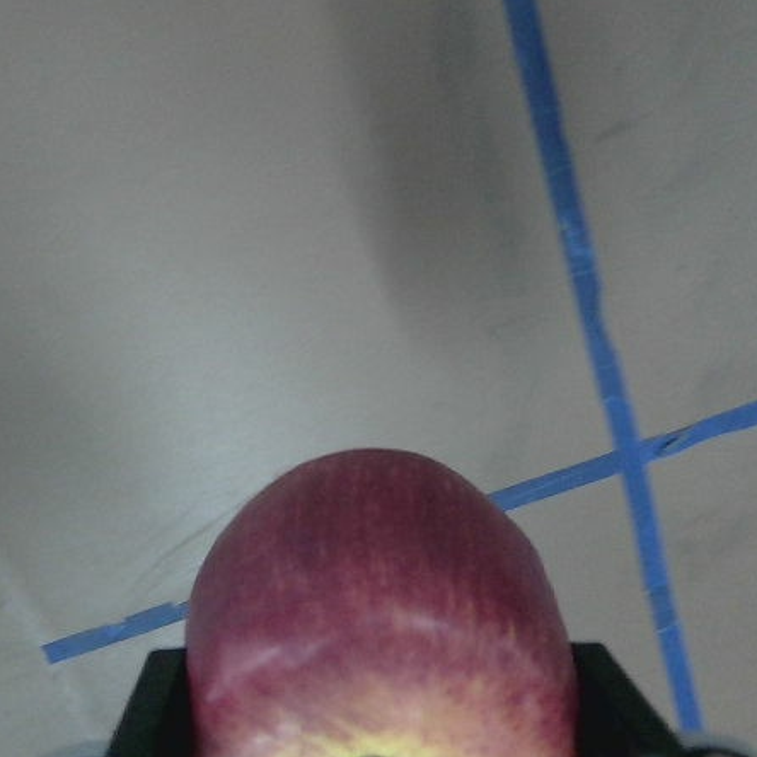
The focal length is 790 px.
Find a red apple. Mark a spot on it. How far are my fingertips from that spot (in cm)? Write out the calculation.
Where the fingertips would meet: pixel (373, 679), depth ~ 16.0 cm
Red apple: pixel (377, 648), depth ~ 11.8 cm
Forward = object depth - fingertip depth = 11.8 - 16.0 = -4.2 cm
Right of the fingertips ~ -0.2 cm
Down from the fingertips ~ -2.0 cm
Straight-line distance = sqrt(forward**2 + right**2 + down**2) = sqrt((-4.2)**2 + (-0.2)**2 + (-2.0)**2) = 4.7 cm
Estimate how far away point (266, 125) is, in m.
0.261
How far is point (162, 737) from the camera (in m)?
0.119
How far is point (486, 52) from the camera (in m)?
0.255
